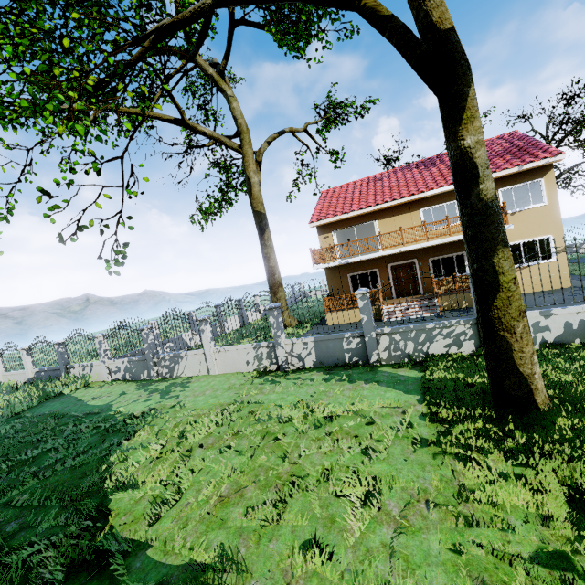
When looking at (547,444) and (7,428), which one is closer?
(547,444)

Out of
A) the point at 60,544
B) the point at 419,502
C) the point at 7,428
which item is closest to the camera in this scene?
the point at 419,502

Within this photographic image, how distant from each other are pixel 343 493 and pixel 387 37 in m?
7.60

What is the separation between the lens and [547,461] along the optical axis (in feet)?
12.6

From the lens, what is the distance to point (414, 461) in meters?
4.41

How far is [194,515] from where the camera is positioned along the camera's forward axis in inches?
165

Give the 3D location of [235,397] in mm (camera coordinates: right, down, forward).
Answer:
(-1672, 3064, 8562)

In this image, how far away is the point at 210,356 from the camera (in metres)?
11.7

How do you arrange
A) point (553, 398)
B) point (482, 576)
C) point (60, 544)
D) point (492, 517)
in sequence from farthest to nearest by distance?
point (553, 398) → point (60, 544) → point (492, 517) → point (482, 576)

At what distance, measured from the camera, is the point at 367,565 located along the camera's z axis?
3023 millimetres

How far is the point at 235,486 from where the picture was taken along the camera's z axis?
15.3ft

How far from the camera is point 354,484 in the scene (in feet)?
13.7

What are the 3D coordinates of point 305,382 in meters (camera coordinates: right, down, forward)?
(0.39, 2.67, 8.66)

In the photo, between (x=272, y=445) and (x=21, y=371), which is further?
(x=21, y=371)

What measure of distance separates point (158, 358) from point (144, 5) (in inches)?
591

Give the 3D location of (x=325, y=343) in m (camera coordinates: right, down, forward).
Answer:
(1.14, 1.74, 10.02)

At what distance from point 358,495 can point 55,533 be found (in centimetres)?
459

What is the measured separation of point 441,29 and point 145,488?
30.9 feet

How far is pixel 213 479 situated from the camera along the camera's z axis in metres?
4.67

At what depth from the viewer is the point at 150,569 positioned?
11.4 ft

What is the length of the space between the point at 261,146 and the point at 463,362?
18742 mm

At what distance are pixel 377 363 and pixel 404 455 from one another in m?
5.01

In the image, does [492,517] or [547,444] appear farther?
[547,444]
